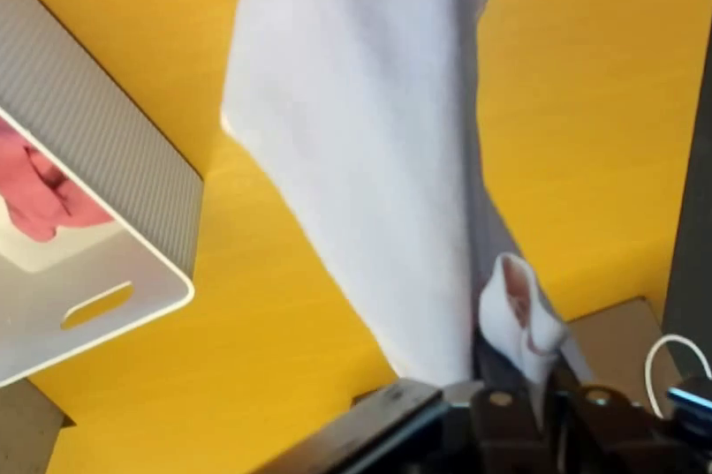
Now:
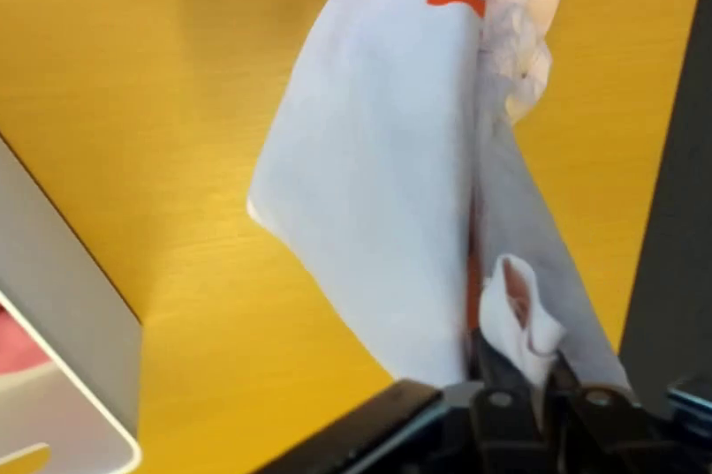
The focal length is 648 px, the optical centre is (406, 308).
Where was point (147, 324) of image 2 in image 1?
[207, 177]
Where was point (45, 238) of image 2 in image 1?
[96, 104]
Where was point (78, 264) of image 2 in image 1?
[131, 126]
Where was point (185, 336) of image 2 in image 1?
[239, 189]
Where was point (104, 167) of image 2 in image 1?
[139, 33]
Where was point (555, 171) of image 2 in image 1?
out of view
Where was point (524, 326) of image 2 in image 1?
moved
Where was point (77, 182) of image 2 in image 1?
[119, 49]
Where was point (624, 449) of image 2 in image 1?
on the gripper
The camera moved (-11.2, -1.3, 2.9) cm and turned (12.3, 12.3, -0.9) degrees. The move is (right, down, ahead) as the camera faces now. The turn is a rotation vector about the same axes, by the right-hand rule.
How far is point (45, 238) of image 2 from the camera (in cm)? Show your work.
Same point in image 1: (96, 104)
Lens distortion: small
Corrected for the turn = (96, 104) rotated by (-12.3, -12.3, 0.9) degrees = (-74, 226)
Parallax in x = -74 - 45 = -119 px
Pixels from centre = -74 - 406 = -480 px
Depth = (focal length · move right - pixels from centre · move ahead) / parallax = (648 · (-11.2) - (-480) · 2.9) / (-119) = (-7257.6 - (-1392)) / (-119) = -5865.6 / (-119) = 49.3 cm
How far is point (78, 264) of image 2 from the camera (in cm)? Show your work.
Same point in image 1: (131, 126)
Lens distortion: small
Corrected for the turn = (131, 126) rotated by (-12.3, -12.3, 0.9) degrees = (-35, 251)
Parallax in x = -35 - 78 = -113 px
Pixels from centre = -35 - 406 = -441 px
Depth = (focal length · move right - pixels from centre · move ahead) / parallax = (648 · (-11.2) - (-441) · 2.9) / (-113) = (-7257.6 - (-1278.9)) / (-113) = -5978.7 / (-113) = 52.9 cm
